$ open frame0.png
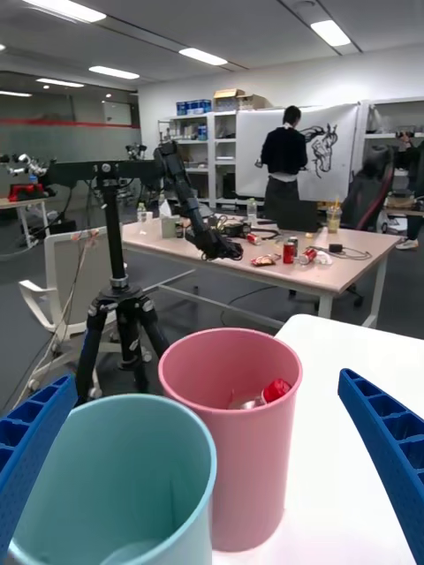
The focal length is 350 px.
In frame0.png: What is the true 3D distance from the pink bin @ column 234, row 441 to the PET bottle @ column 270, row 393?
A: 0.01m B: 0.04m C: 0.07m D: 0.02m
C: 0.07m
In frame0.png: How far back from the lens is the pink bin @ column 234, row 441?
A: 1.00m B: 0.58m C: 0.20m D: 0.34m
D: 0.34m
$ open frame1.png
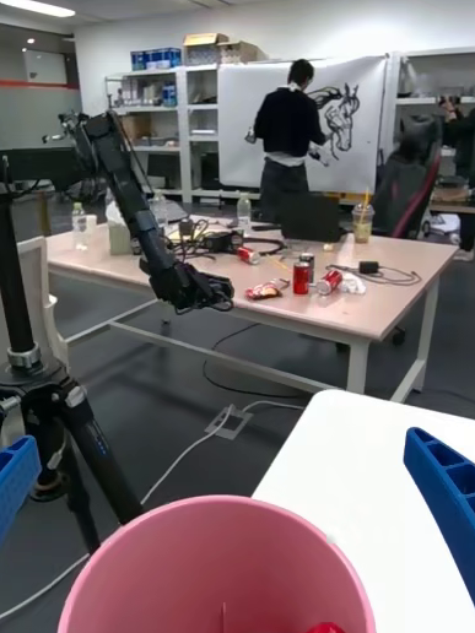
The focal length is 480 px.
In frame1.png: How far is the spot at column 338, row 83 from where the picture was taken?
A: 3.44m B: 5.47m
B: 5.47m
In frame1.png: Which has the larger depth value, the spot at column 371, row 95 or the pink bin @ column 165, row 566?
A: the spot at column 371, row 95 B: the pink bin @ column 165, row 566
A: the spot at column 371, row 95
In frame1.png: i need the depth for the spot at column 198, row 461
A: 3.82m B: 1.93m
B: 1.93m
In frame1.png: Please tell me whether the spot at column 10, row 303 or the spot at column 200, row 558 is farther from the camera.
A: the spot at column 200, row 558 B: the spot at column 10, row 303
B: the spot at column 10, row 303
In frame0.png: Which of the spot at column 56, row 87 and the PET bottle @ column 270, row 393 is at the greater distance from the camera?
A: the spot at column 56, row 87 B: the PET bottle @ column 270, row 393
A: the spot at column 56, row 87
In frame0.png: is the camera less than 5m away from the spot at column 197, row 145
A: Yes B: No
B: No
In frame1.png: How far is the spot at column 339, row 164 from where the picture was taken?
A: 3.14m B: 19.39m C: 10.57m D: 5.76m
D: 5.76m
